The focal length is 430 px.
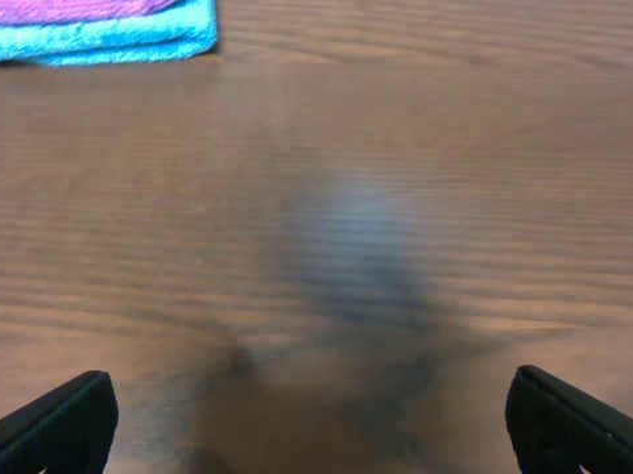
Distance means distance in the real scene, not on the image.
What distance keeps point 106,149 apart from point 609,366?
267 mm

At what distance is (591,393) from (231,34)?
0.935 feet

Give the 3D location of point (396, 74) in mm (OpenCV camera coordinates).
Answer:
(51, -104, 274)

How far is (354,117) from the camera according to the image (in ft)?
0.83

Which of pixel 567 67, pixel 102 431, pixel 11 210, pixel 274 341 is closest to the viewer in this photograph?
pixel 102 431

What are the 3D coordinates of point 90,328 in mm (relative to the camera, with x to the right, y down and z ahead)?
(-98, 40, 181)

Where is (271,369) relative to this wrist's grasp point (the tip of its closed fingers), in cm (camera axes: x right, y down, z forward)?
(-1.5, 2.1, 8.2)

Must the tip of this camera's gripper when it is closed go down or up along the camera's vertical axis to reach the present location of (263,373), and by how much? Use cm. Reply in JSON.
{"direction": "down", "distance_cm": 2.3}

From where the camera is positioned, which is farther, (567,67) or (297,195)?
(567,67)

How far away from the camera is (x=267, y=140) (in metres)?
0.24

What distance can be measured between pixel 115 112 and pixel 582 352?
27.0cm

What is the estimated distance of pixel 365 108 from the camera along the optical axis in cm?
25.7

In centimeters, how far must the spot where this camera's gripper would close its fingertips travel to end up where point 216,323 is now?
9.9

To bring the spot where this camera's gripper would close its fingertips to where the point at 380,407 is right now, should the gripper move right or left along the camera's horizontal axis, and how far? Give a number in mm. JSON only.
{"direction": "right", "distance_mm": 29}

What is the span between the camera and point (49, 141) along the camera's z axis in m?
0.23

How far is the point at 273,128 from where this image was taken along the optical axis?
0.804 ft

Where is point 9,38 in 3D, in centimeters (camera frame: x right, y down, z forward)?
(-17.8, -11.5, 24.0)

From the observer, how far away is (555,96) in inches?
10.72

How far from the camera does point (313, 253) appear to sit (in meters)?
0.21

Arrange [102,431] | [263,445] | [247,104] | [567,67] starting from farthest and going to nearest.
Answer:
[567,67], [247,104], [263,445], [102,431]

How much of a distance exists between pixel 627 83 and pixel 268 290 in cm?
27.1

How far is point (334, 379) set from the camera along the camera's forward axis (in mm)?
177

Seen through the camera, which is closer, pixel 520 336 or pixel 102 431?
pixel 102 431

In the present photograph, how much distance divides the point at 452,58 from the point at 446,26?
3.4 cm

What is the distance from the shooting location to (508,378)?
18.2cm

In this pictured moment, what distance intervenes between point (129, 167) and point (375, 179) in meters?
0.13

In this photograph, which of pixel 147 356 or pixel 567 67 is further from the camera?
pixel 567 67
